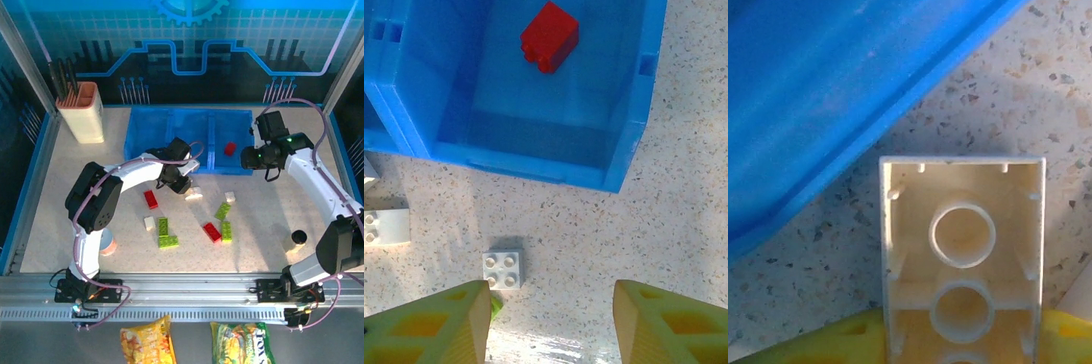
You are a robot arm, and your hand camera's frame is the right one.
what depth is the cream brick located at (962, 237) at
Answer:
0.081 m
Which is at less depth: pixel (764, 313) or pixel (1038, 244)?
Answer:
pixel (1038, 244)
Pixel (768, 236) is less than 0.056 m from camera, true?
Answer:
no
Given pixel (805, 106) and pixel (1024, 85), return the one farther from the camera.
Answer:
pixel (1024, 85)
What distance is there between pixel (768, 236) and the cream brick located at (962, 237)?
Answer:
0.037 m
